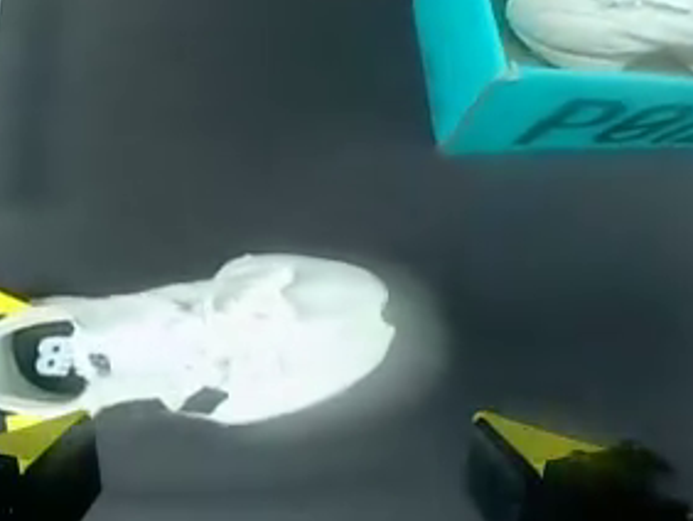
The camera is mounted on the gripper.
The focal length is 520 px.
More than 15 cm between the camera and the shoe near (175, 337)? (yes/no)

Yes

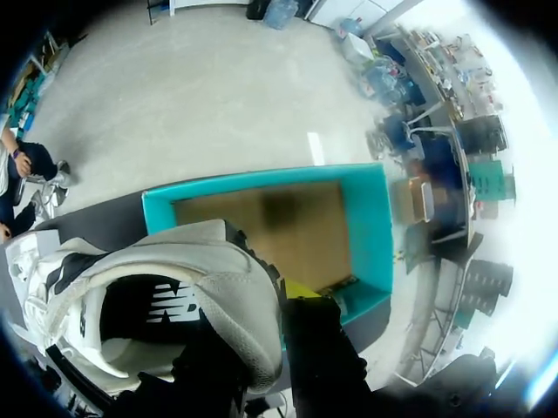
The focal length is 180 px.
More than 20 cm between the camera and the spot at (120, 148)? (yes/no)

Yes

